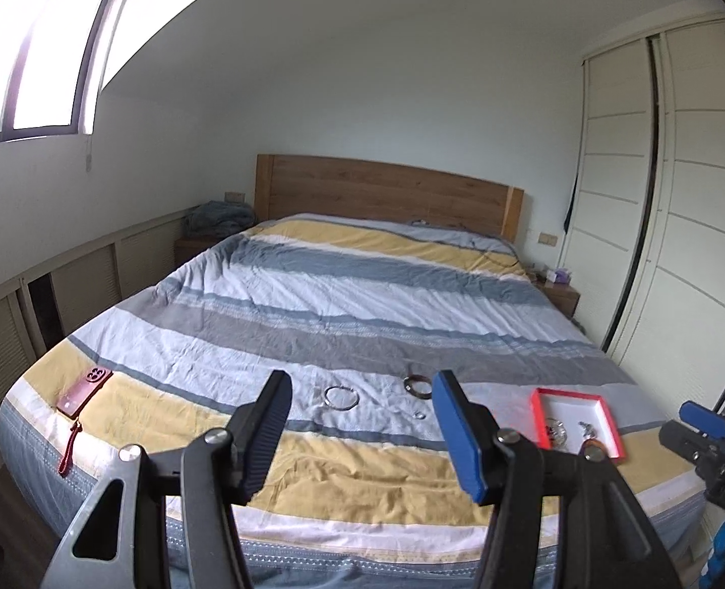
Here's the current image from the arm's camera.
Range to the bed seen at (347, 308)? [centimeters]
97
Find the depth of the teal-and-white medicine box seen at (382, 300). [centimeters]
not visible
